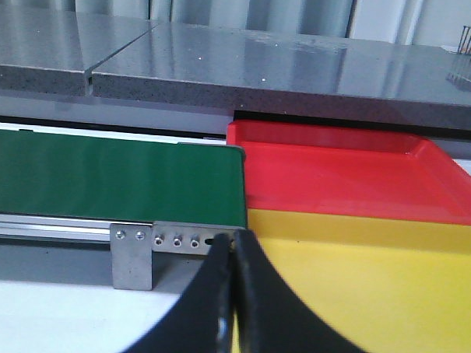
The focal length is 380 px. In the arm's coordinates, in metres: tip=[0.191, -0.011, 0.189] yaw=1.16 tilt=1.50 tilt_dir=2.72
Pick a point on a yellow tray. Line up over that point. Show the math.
Yellow tray: pixel (396, 284)
Where the gripper would land: below the picture
Gap right in the picture: about 0.163 m
Gap up in the picture: about 0.186 m
Picture right, in the arm's axes = (cos(yaw), sin(yaw)) = (cos(1.16), sin(1.16)) = (0.399, 0.917)
Picture up, in the arm's axes = (-sin(yaw), cos(yaw)) = (-0.917, 0.399)
Move = gap right * picture right + gap up * picture up = 0.163 * (0.399, 0.917) + 0.186 * (-0.917, 0.399) = (-0.106, 0.224) m
Goal = tip + move = (0.191, -0.011) + (-0.106, 0.224) = (0.085, 0.213) m
Length of the move = sqrt((-0.106)^2 + 0.224^2) = 0.248 m
Already lined up (within 0.02 m)? 0.248 >= 0.02, so no
